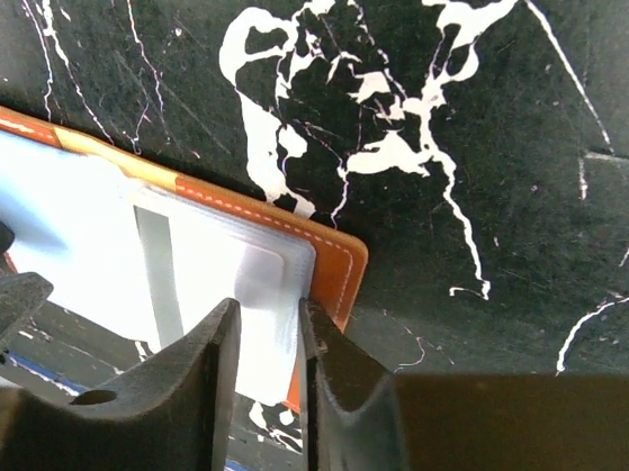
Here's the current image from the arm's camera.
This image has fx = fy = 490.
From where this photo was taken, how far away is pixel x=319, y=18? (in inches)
I'd estimate 4 inches.
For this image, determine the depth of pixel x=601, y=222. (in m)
It's 0.10 metres away.
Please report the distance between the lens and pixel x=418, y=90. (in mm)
Roughly 100 millimetres from the viewpoint.
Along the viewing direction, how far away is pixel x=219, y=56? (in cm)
Pixel x=219, y=56 sits about 11 centimetres away.
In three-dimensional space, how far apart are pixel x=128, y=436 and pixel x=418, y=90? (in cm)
I get 8 centimetres.
